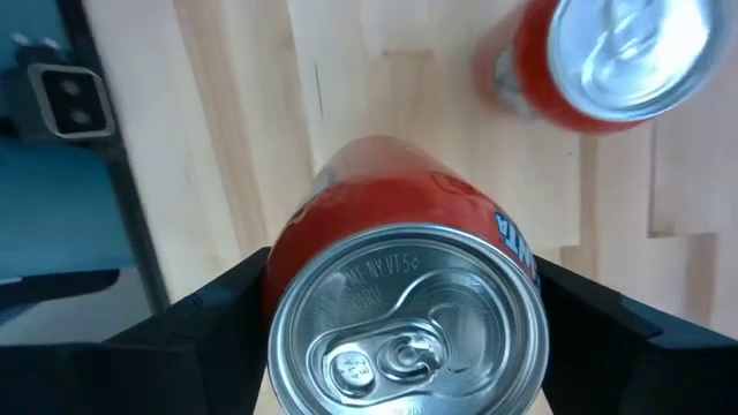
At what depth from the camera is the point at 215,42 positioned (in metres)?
0.254

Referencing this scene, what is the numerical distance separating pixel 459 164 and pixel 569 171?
0.239 feet

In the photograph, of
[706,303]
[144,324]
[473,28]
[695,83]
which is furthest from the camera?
[706,303]

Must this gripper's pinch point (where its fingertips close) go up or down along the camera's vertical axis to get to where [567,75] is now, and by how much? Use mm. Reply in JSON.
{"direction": "up", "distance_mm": 62}

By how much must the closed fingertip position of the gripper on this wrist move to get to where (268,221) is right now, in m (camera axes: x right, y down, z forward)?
(-0.085, -0.005, 0.174)

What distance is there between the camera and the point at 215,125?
0.269 meters

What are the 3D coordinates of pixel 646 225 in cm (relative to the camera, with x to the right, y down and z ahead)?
(19.2, 1.5, 25.4)

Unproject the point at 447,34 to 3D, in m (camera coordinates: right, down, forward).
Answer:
(0.052, -0.108, 0.237)

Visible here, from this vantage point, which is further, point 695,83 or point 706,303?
point 706,303

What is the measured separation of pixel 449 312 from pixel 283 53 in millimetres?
228

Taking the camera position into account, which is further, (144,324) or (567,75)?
(567,75)

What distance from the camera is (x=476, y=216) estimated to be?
76 mm

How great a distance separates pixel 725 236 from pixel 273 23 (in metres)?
0.336

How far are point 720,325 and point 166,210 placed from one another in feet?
1.370

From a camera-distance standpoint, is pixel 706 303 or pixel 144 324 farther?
pixel 706 303

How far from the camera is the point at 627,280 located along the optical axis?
0.265m

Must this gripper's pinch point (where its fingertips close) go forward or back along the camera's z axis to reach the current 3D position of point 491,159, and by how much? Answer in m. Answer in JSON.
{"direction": "forward", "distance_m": 0.144}

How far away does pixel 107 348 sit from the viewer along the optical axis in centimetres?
4.2

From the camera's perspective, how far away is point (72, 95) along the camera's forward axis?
23.9 cm

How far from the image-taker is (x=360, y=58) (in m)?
0.246

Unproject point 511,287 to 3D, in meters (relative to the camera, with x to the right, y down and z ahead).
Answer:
(0.028, 0.016, 0.073)

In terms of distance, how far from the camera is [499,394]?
77 mm

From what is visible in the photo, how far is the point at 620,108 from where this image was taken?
12.7cm

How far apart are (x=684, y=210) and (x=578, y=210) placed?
0.224 ft

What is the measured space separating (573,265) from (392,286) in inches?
9.56

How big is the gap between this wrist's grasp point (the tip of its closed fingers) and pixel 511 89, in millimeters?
98

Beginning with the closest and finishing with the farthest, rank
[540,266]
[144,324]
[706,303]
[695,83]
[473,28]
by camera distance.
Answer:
1. [144,324]
2. [540,266]
3. [695,83]
4. [473,28]
5. [706,303]
